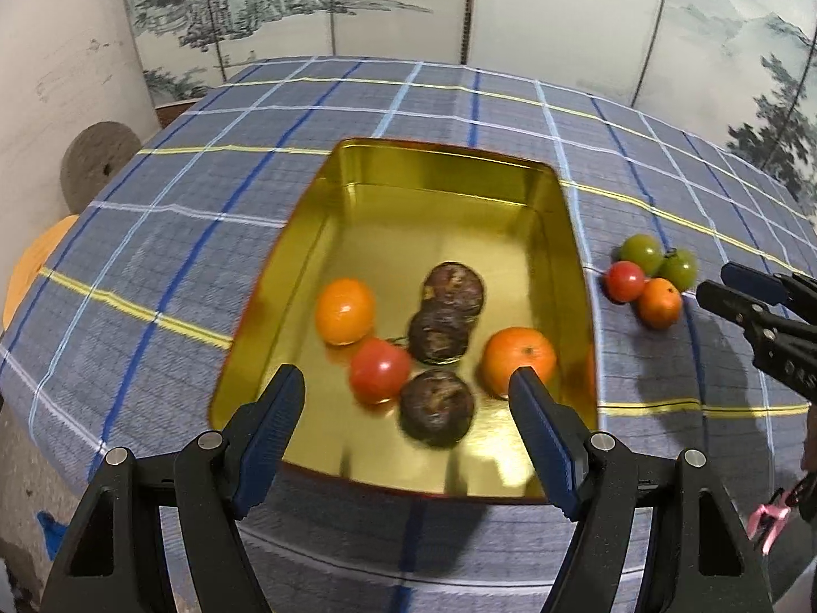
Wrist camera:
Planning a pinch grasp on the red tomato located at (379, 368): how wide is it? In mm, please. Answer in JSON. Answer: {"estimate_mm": 29}
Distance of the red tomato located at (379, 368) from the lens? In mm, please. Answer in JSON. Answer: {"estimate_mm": 169}
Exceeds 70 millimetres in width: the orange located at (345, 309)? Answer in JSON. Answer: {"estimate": false}
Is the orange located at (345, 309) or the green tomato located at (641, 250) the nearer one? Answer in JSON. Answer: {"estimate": "orange"}
